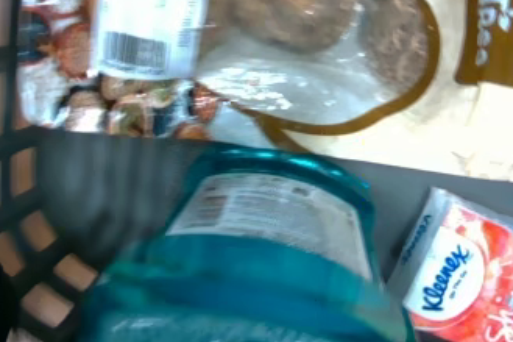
(1) Scanning this image left to right, as in English, would you reach the barcode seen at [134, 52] before or after the centre?
Solution: before
(2) Which way would a fan aimed from the mouthwash bottle seen at [239, 303] at the barcode push the air, left or right as seen by the camera?
Solution: left
(3) If the gripper always grabs whichever remaining object is closest to the camera, would it grab the mouthwash bottle seen at [239, 303] earlier than the barcode?
Solution: yes
(4) Using screen coordinates where y increases downward, is the dy needed to move a cursor from the barcode to the mouthwash bottle seen at [239, 303] negative or positive?
Solution: positive
(5) A gripper starting at the camera moves straight at a fixed speed. Which of the mouthwash bottle seen at [239, 303] or the barcode takes less time to reach?
Solution: the mouthwash bottle
